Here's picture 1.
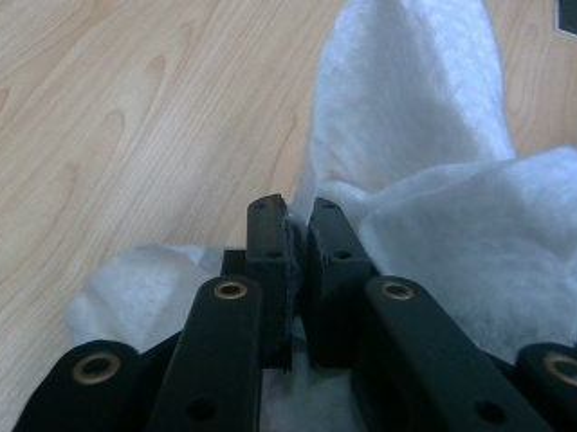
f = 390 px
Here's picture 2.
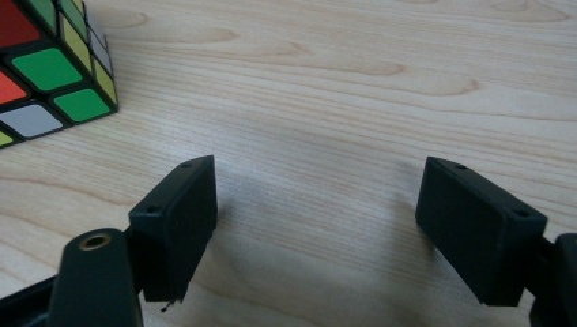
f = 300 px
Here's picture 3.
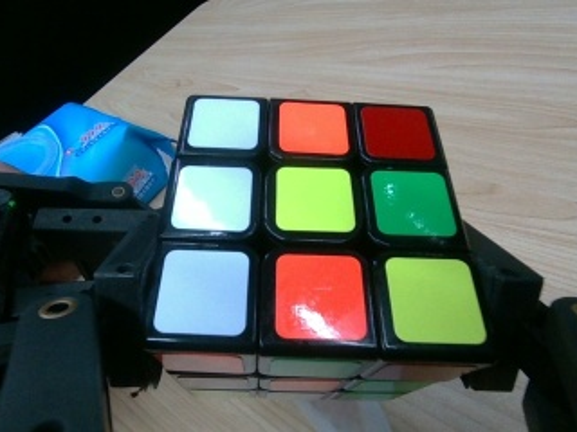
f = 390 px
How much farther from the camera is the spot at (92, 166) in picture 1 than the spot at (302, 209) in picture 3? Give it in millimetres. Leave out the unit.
119
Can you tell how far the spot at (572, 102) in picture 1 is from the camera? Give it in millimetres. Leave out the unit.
287
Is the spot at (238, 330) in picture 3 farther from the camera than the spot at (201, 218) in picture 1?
No
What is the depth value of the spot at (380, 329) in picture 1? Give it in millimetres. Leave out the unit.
66
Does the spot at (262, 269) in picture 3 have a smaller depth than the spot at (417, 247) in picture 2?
Yes
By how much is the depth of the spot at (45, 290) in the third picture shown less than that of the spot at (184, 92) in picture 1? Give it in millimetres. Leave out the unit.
117
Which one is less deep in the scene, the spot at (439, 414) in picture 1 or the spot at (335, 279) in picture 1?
spot at (439, 414) in picture 1
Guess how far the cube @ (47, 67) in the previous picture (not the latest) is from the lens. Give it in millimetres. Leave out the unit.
97
